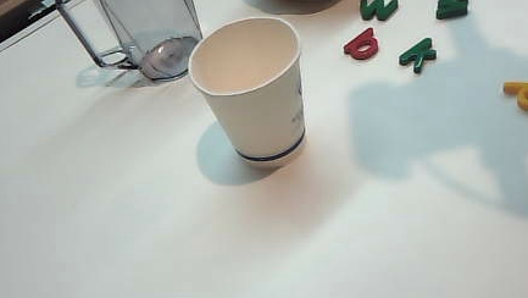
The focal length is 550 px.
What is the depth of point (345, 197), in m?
0.358
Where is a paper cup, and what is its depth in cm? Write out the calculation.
Pixel: (244, 67)
Endpoints: (242, 19), (250, 163)
Apparent span = √((250 - 242)² + (163 - 19)²) = 144 px
True span ≈ 9.8 cm
Depth = focal length × true span / apparent span = 550 × 9.8 / 144 = 37.4 cm
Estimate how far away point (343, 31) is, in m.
0.473
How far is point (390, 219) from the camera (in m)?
0.339
